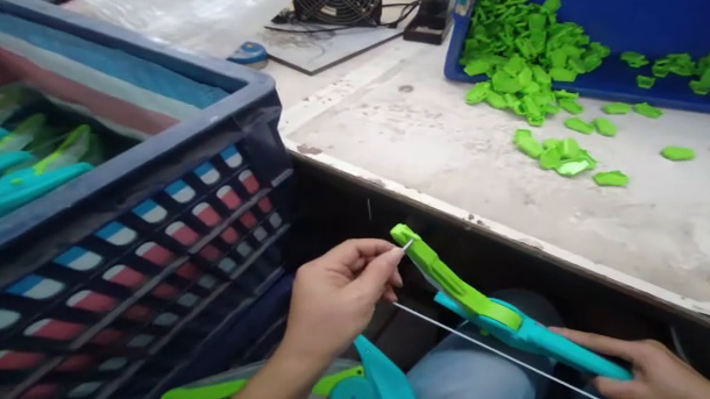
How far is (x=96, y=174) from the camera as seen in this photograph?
27.2 cm

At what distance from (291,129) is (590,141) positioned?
392 millimetres

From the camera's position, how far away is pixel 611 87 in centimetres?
48.6

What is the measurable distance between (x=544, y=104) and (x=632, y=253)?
276 mm

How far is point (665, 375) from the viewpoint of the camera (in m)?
0.284

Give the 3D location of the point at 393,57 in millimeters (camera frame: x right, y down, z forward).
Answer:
(64, -308, 577)

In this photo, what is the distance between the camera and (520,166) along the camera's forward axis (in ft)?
1.365

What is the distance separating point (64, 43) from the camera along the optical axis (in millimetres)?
453

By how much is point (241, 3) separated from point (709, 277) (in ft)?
2.294

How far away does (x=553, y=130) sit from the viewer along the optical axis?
451 mm

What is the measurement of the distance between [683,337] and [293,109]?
29.76 inches

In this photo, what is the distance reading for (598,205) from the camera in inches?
14.80

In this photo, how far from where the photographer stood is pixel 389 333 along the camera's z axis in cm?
97.6

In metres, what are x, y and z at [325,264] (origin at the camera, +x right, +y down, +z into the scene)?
(-0.018, 0.061, 0.284)

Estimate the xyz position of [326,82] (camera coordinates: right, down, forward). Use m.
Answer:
(-0.040, -0.231, 0.543)

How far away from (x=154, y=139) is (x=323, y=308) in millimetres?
196

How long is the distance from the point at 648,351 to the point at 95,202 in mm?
454

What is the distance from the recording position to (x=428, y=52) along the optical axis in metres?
0.579
